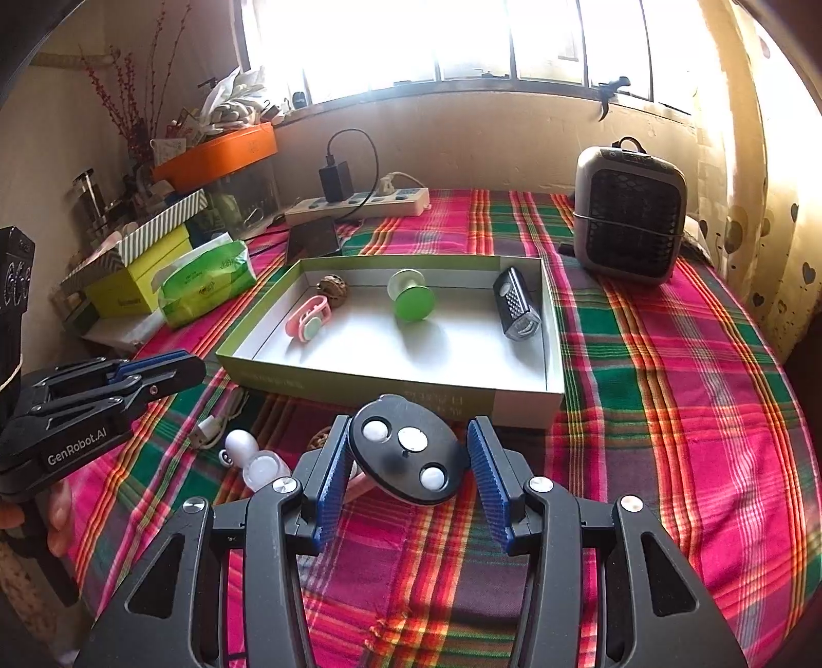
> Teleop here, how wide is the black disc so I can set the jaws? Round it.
about 4 centimeters
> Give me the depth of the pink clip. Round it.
about 27 centimeters
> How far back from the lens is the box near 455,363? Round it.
about 22 centimeters
